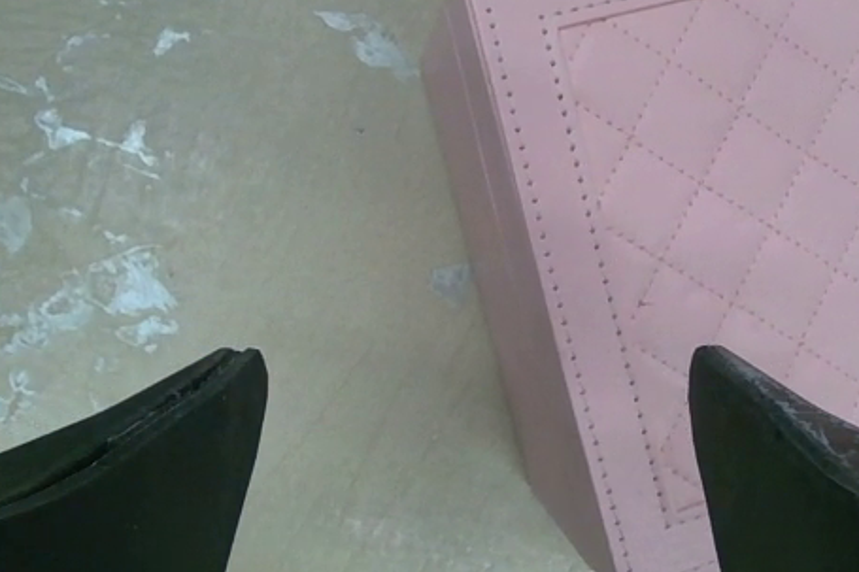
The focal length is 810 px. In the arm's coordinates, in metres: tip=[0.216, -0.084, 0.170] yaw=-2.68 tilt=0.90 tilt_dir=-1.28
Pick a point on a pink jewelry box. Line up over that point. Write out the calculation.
Pink jewelry box: pixel (835, 125)
Where the gripper would land: (401, 317)
Gap right in the image: about 0.109 m
Gap up in the image: about 0.058 m
Image right, in the arm's axes = (cos(yaw), sin(yaw)) = (cos(-2.68), sin(-2.68)) = (-0.895, -0.445)
Image up, in the arm's axes = (-sin(yaw), cos(yaw)) = (0.445, -0.895)
Move = gap right * image right + gap up * image up = 0.109 * (-0.895, -0.445) + 0.058 * (0.445, -0.895) = (-0.072, -0.100) m
New position = tip + move = (0.216, -0.084) + (-0.072, -0.100) = (0.144, -0.184) m
Length of the move = sqrt((-0.072)^2 + (-0.100)^2) = 0.123 m
Lined up to begin with (within 0.02 m)? 0.123 >= 0.02, so no
